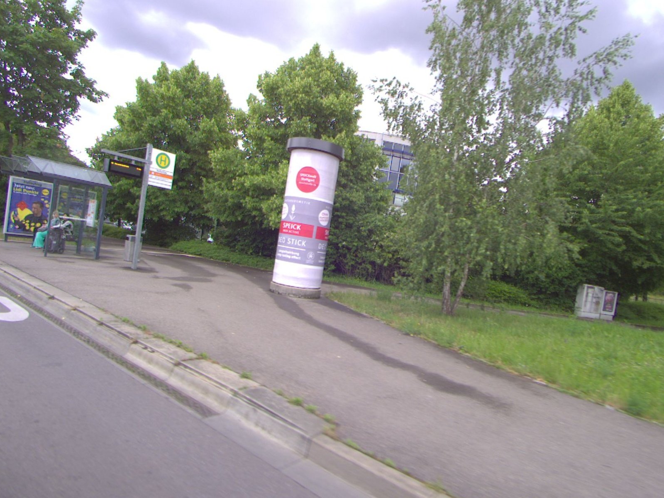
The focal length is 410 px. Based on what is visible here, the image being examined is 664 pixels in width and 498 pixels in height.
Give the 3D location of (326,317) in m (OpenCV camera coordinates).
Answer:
(-0.11, 1.37, 8.52)

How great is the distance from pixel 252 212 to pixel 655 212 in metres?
18.4

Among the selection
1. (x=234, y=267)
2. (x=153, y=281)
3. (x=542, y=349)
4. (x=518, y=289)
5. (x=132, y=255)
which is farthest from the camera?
(x=518, y=289)

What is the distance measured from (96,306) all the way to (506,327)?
8348 millimetres

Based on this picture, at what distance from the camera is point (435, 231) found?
10.4 m

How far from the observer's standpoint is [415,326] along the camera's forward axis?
851cm

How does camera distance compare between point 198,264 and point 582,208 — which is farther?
point 582,208

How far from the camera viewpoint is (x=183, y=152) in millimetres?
24891

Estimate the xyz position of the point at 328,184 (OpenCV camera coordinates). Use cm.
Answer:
(-10, -170, 1133)

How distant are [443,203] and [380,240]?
977cm

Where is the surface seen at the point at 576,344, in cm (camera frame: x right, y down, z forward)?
(465, 175, 757)

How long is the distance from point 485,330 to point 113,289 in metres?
7.71

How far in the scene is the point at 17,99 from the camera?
1851 cm

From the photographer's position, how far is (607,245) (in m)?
17.5

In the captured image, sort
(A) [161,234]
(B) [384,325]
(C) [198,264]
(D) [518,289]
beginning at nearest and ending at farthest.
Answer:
1. (B) [384,325]
2. (C) [198,264]
3. (D) [518,289]
4. (A) [161,234]

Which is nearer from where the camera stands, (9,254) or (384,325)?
(384,325)

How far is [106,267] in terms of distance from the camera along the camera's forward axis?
37.7 ft

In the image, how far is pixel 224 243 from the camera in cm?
2296

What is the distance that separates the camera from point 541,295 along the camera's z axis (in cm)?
1926

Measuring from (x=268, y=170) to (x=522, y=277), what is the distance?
44.1 feet

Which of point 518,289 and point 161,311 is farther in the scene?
point 518,289

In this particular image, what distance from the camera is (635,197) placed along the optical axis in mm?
18542

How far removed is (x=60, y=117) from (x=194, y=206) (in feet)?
25.6
